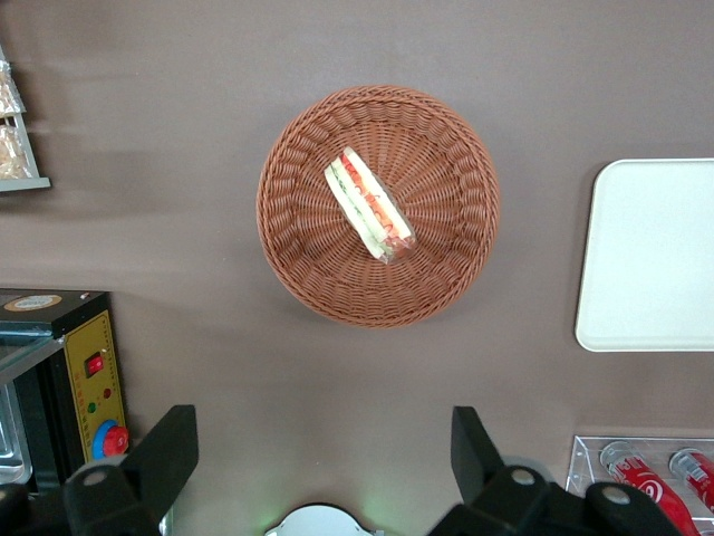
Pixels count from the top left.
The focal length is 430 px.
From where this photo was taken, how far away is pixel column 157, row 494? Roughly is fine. About 12 cm.
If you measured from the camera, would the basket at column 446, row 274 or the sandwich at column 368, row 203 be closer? The sandwich.
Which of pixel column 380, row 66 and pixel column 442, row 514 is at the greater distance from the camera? Pixel column 442, row 514.
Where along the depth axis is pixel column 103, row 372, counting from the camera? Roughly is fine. About 60 cm.
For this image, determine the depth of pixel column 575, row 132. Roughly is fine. About 54 cm.
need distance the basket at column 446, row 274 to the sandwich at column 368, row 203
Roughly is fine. About 15 cm.
